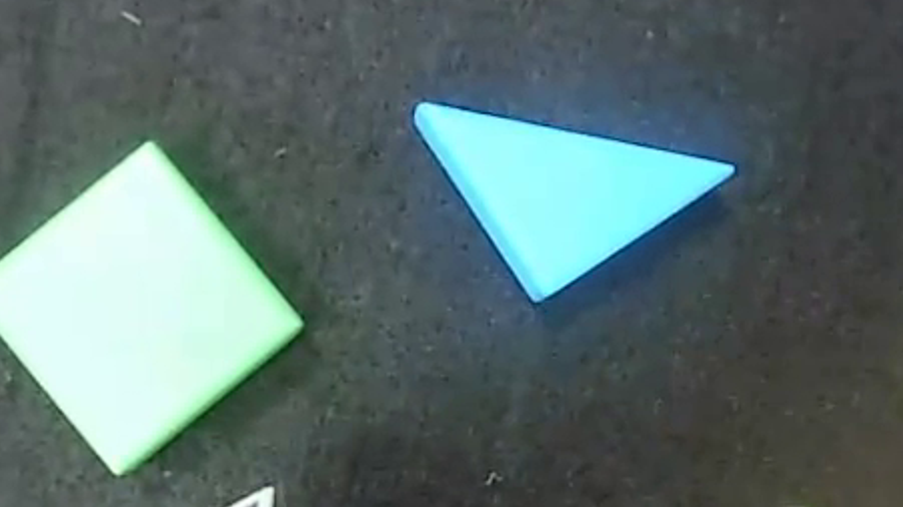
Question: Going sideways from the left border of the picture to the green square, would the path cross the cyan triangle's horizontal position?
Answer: No

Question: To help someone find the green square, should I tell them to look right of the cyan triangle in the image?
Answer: No

